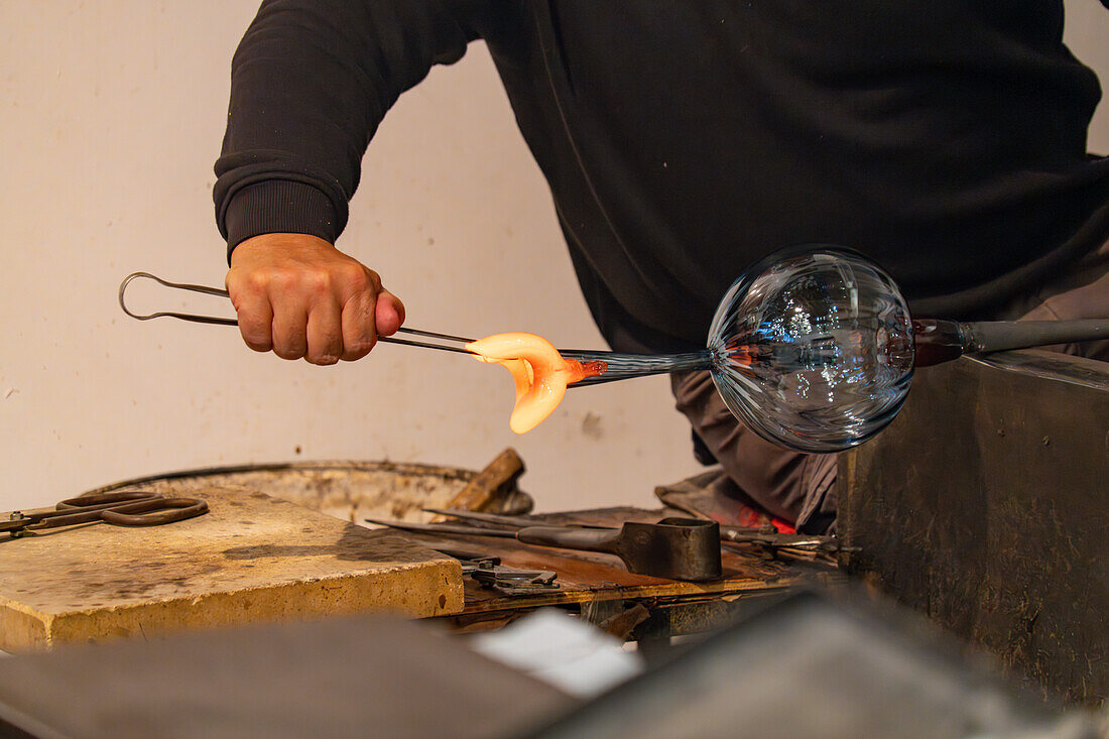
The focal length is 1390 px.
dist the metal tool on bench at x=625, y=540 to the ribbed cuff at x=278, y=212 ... 291 mm
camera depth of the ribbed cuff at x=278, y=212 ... 851 mm
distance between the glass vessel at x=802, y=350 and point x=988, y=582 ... 164 mm
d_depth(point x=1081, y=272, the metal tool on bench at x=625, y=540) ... 129 mm
